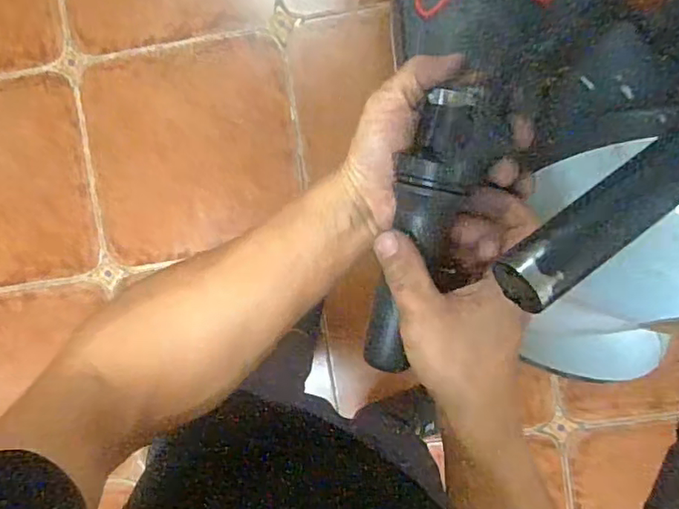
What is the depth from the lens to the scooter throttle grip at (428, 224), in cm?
32.3
